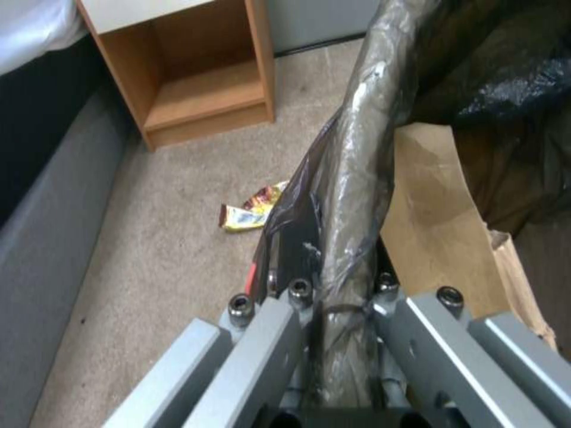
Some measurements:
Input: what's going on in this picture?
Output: a metal gripper is gripping a twisted dark plastic bag, with crumpled yellow and red wrapping, brown paper or cardboard and a wooden shelf unit around it on a beige carpet.
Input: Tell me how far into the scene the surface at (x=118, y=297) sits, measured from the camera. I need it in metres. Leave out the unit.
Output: 0.636
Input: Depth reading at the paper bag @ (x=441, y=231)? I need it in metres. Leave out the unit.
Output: 0.181
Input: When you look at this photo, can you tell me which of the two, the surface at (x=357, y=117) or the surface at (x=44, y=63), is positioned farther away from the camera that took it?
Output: surface at (x=44, y=63)
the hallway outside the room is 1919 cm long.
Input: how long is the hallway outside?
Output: 1919 cm
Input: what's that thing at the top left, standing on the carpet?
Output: a small wooden cabinet with an open shelf
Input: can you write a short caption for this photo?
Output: a robot gripper holds a bunched-up dark plastic bag above a carpeted floor.
